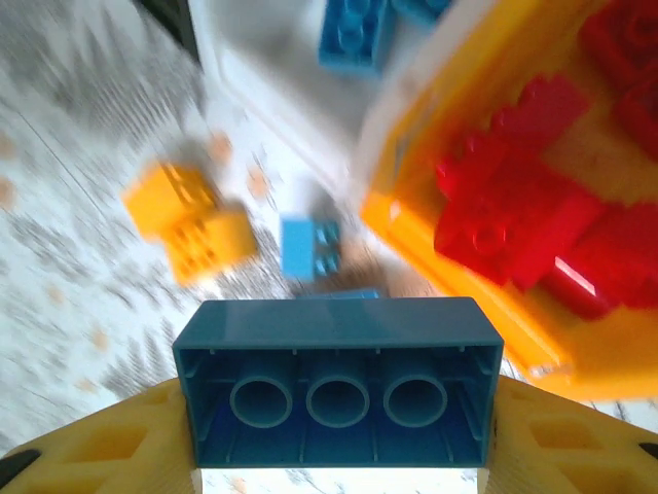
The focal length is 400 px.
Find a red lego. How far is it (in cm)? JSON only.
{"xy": [620, 35], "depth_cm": 16.3}
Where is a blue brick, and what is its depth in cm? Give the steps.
Location: (357, 381)
Edge pixels: (181, 382), (496, 382)
Apparent size = 496 - 181 = 315 px
Real size ≈ 6.2 cm
Depth = focal length * real size / apparent size = 400 * 6.2 / 315 = 7.9 cm
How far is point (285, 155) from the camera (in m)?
0.243
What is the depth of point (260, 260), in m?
0.255
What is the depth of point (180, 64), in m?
0.268
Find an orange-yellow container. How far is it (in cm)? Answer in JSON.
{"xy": [579, 359], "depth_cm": 15.5}
